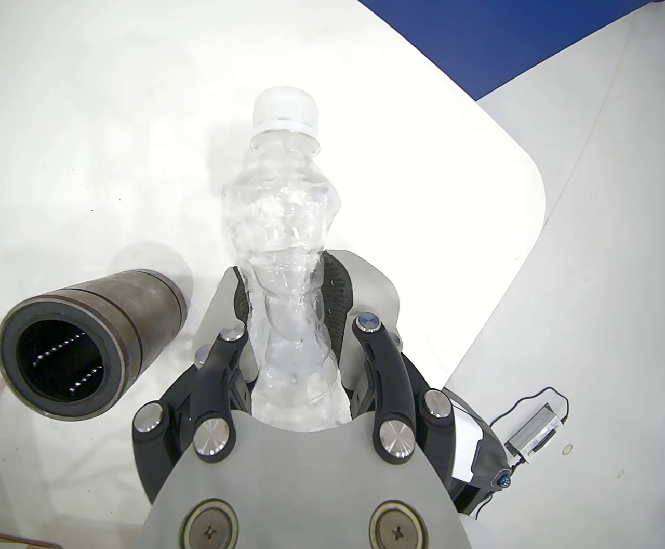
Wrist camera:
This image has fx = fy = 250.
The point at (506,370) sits 976 millimetres from the camera.
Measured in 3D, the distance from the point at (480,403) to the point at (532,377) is 271 millimetres.
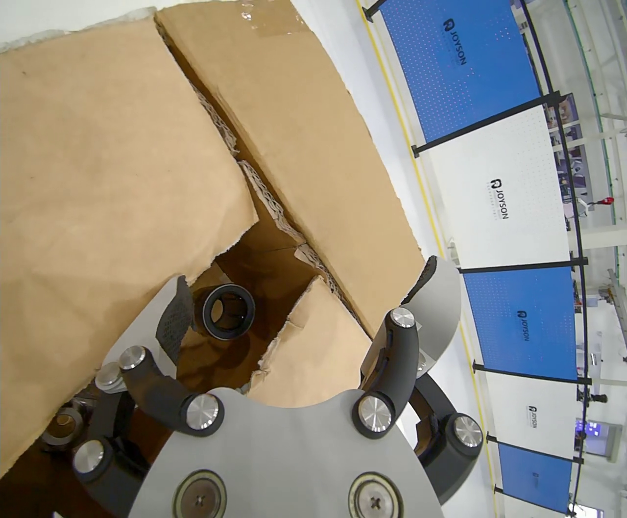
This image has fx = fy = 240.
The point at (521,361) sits 2438 millimetres from the camera.
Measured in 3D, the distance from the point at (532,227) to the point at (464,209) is 591 millimetres.
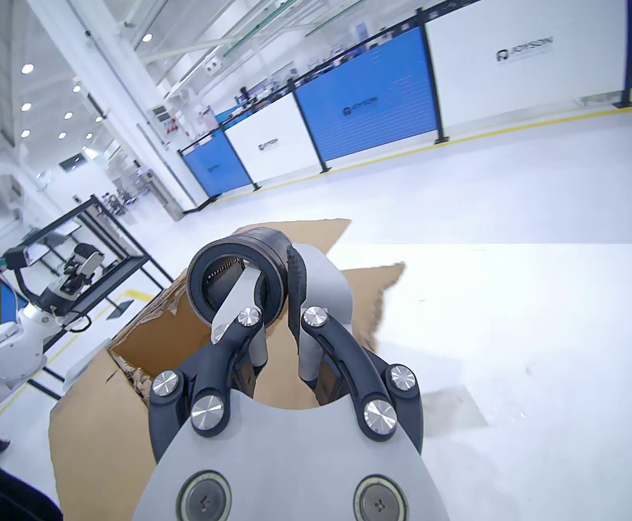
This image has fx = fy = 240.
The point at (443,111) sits 2119 millimetres from the camera.
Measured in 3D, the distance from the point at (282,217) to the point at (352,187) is 842 millimetres.
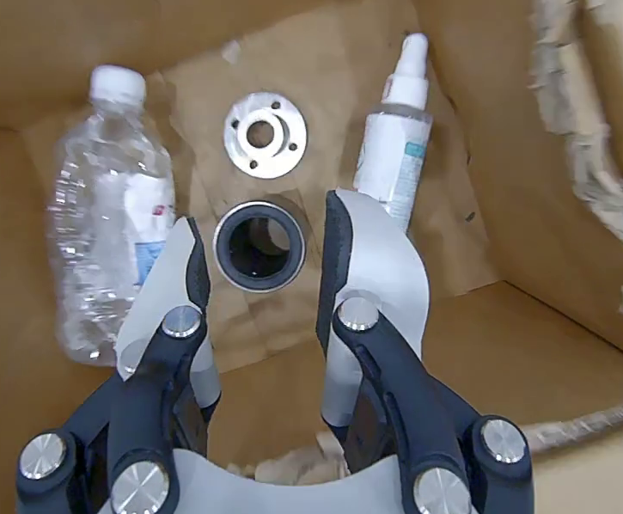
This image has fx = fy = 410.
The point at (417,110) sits 245 millimetres from the camera.
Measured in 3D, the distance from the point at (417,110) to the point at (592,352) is 158 millimetres.
